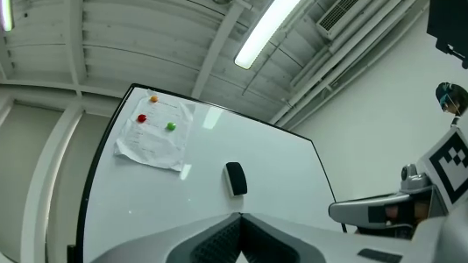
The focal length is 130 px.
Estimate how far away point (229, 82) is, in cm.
178.0
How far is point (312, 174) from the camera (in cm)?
76.3
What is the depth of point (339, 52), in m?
1.165
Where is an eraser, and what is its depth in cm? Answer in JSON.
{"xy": [235, 179], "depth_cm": 41.9}
